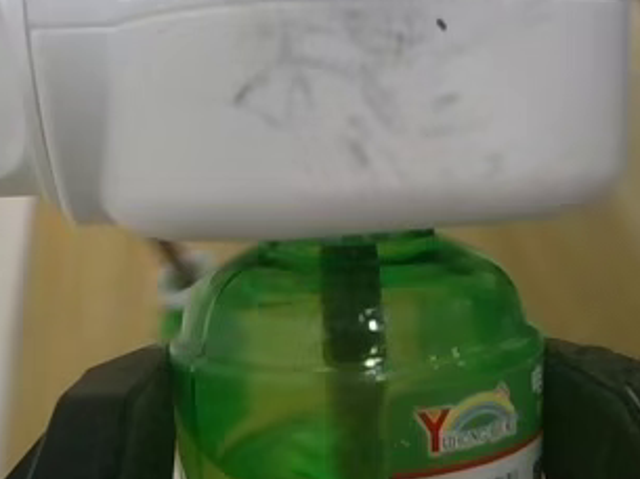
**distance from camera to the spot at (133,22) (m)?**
0.071m

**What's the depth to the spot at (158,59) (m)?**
0.070m

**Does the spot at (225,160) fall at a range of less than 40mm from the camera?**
no

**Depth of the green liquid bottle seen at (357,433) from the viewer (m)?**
0.083m

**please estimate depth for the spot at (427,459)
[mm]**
84mm

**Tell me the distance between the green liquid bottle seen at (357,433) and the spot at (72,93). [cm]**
4.2cm

